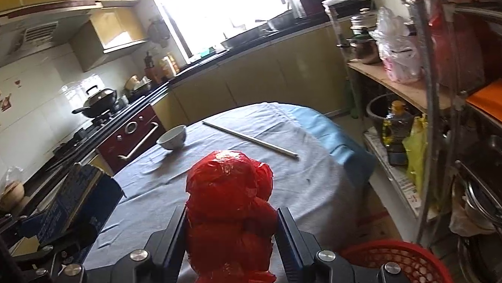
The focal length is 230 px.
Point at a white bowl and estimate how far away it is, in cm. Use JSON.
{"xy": [173, 138], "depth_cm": 76.6}
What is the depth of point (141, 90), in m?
1.990
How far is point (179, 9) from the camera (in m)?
2.000
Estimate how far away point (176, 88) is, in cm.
179.5
